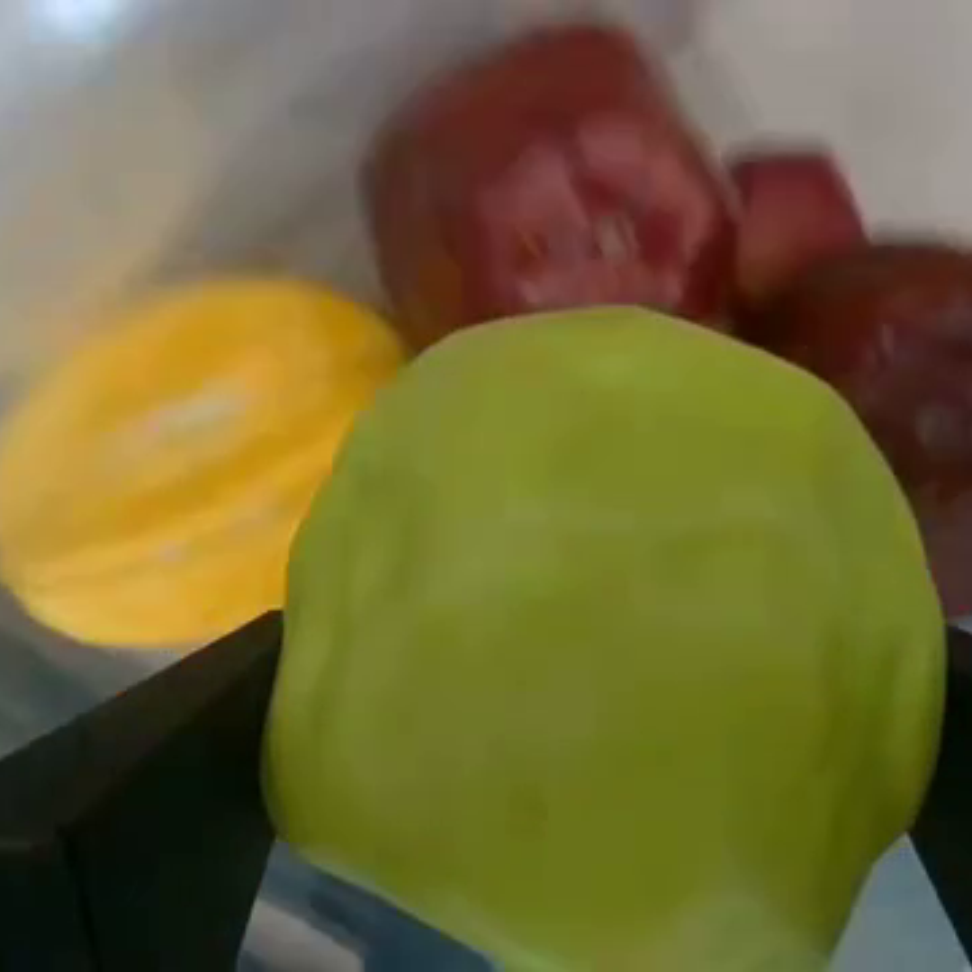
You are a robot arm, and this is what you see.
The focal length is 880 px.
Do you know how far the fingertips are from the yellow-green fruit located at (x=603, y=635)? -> Something like 3.5cm.
